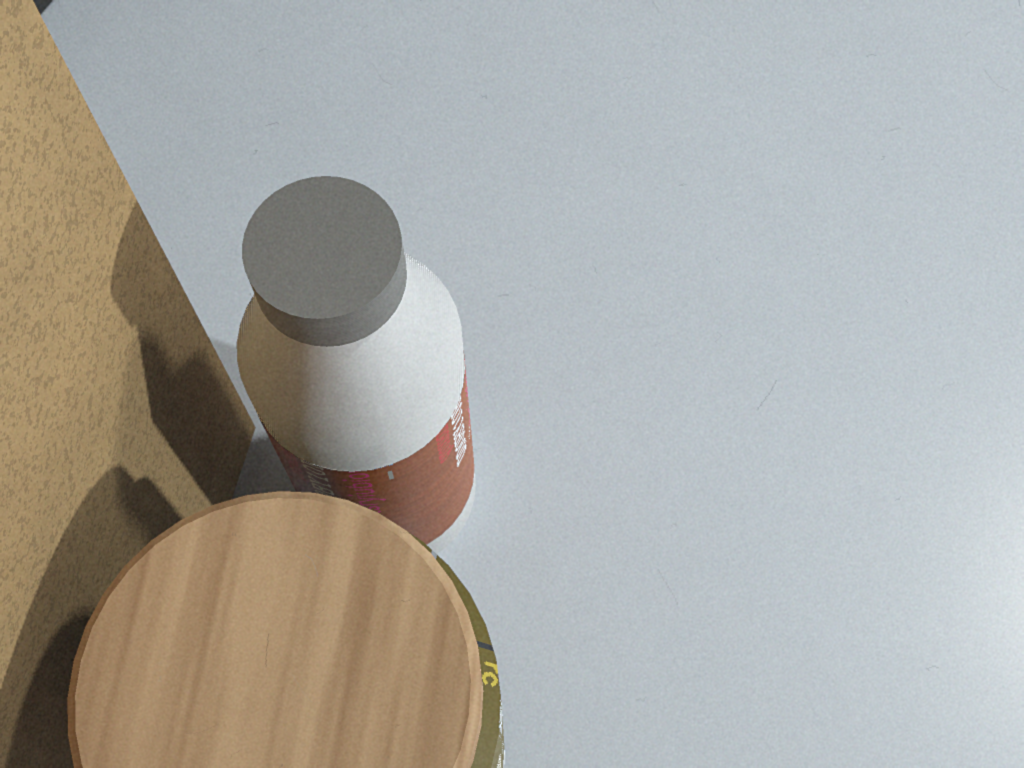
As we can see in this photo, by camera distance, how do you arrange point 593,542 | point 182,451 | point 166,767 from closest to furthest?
point 166,767 < point 182,451 < point 593,542

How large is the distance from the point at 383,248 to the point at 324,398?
0.127ft

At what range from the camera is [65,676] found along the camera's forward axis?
296 millimetres

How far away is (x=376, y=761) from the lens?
25.0cm

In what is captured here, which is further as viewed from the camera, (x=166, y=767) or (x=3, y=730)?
(x=3, y=730)

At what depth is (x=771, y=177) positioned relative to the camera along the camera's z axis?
0.432 m

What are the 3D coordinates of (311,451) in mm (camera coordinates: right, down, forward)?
(-43, 15, 295)

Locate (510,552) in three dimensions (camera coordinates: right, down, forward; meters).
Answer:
(0.000, 0.048, 0.388)

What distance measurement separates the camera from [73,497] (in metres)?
0.278

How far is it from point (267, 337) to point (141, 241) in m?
0.035

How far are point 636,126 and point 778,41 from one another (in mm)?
58

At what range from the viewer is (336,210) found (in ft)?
0.850

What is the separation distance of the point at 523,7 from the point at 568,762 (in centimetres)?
24.4

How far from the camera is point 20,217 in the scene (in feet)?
0.751

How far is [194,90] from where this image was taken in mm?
445

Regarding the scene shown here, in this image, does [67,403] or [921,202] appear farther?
[921,202]

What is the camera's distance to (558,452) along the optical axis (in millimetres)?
399
